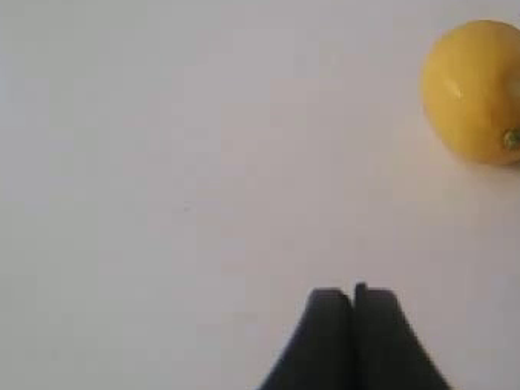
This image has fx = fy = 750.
I'd like the distance from the camera to the lemon.
0.282 metres.
left or right for the lemon
Right, I think.
